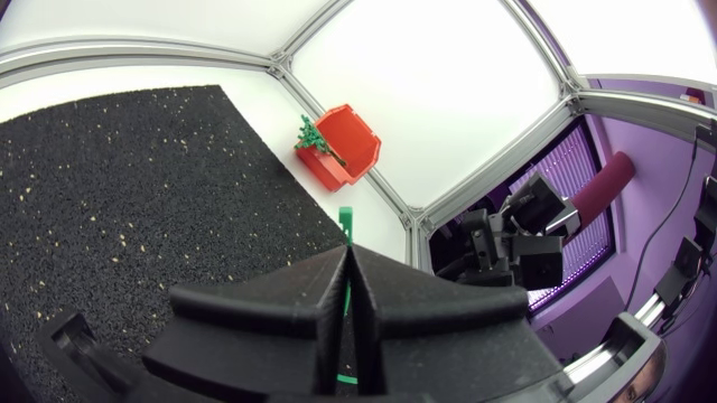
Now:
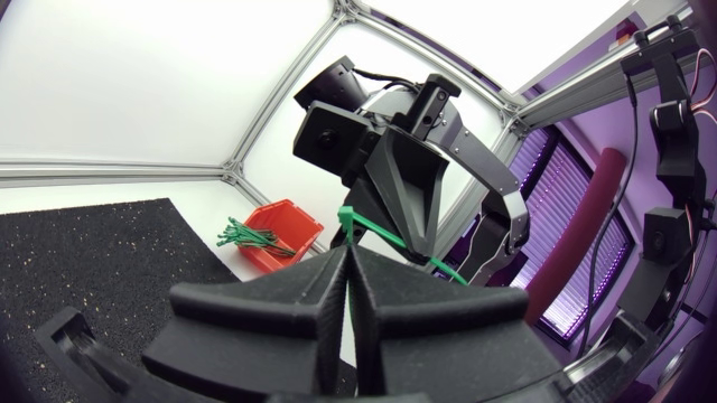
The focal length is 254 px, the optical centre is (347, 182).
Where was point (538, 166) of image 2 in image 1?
[556, 139]
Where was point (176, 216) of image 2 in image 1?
[230, 107]
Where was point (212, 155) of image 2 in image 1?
[260, 43]
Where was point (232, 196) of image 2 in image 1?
[277, 91]
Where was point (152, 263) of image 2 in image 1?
[210, 168]
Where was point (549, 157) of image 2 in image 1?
[567, 135]
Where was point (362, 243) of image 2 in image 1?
[406, 164]
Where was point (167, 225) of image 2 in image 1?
[221, 118]
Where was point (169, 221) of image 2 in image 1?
[223, 112]
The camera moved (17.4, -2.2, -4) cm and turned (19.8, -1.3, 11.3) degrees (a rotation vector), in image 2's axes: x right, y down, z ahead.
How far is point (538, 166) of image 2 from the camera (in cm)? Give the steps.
Same point in image 1: (556, 139)
Lens distortion: too large to triangulate
Depth: about 209.0 cm
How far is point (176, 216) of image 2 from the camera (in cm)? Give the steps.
Same point in image 1: (230, 107)
Lens distortion: too large to triangulate
Depth: about 48.2 cm
